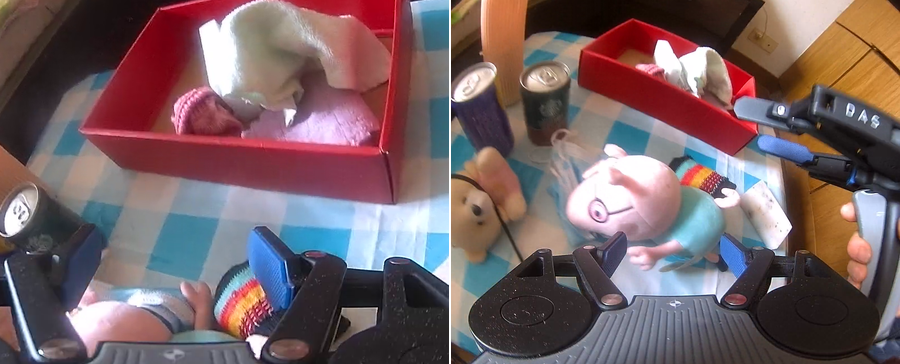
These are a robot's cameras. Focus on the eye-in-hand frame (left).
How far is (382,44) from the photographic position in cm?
31.9

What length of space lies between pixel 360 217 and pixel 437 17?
0.213 meters

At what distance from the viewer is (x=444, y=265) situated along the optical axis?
0.672 feet

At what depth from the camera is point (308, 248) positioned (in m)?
0.273

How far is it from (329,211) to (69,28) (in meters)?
0.536

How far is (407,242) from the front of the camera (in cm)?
24.1

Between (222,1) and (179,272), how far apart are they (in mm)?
271

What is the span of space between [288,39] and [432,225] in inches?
6.78

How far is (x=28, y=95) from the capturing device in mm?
535

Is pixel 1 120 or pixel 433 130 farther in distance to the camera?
pixel 1 120

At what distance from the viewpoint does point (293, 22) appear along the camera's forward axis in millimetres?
274

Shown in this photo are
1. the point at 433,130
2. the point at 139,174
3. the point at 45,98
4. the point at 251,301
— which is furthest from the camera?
the point at 45,98

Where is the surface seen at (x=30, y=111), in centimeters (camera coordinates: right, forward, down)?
(-29.5, 53.7, -10.5)

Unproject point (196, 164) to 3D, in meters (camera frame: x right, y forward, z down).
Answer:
(-0.023, 0.319, -0.014)

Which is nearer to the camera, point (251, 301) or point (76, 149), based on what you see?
point (251, 301)

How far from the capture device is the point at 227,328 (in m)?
0.231

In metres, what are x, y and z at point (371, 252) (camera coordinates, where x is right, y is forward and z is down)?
(0.100, 0.250, 0.048)

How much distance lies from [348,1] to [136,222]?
0.938ft

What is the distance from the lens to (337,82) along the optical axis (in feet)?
0.911

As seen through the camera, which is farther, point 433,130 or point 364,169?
point 433,130

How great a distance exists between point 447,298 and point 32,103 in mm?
598

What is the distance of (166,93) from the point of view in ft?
1.440

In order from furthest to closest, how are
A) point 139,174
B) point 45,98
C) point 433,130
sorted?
point 45,98
point 139,174
point 433,130
